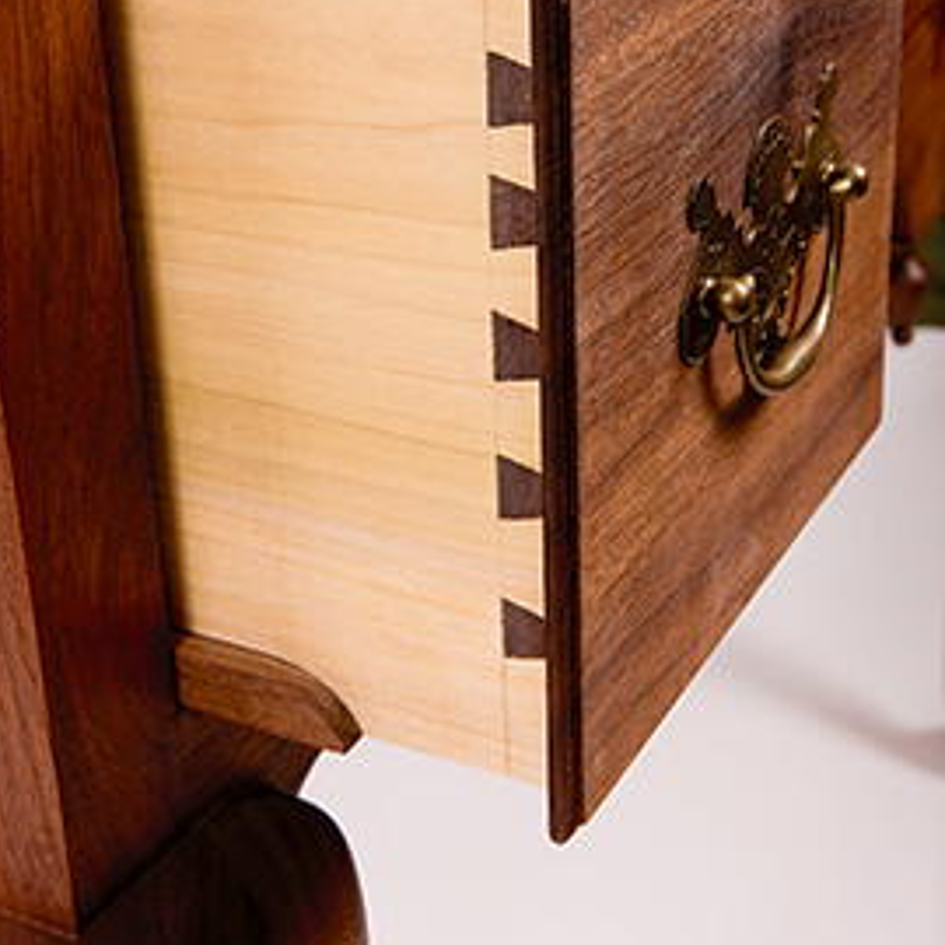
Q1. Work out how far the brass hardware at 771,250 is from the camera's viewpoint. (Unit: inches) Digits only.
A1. 29.8

